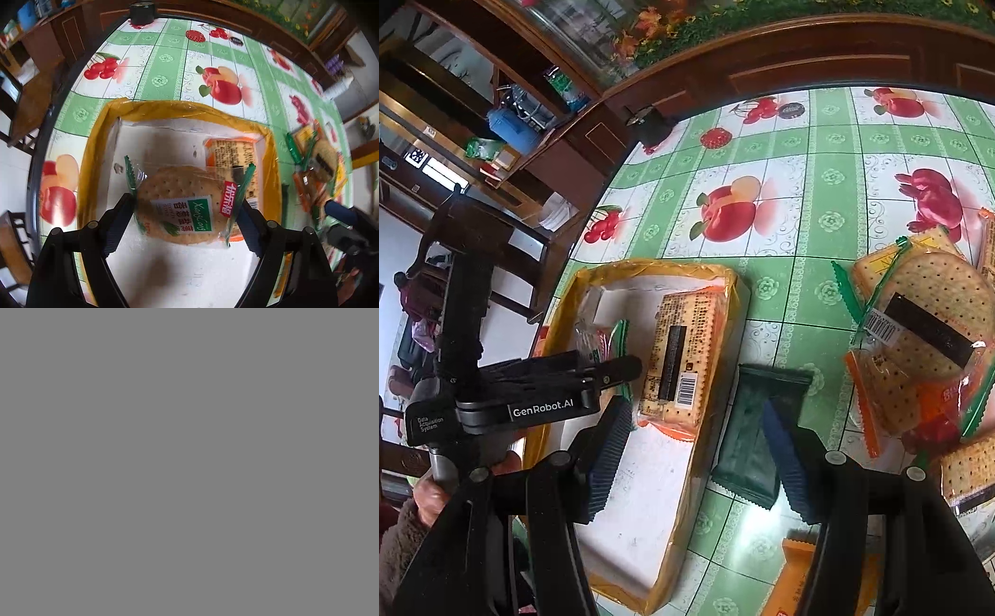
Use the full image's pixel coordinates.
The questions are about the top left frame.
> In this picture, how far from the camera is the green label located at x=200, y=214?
Approx. 86 millimetres.
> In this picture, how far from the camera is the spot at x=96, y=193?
Approx. 109 millimetres.
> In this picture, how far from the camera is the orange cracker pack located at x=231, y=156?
Approx. 144 millimetres.
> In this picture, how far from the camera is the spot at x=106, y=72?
Approx. 172 millimetres.
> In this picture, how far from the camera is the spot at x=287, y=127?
Approx. 204 millimetres.
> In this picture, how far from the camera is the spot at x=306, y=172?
Approx. 165 millimetres.
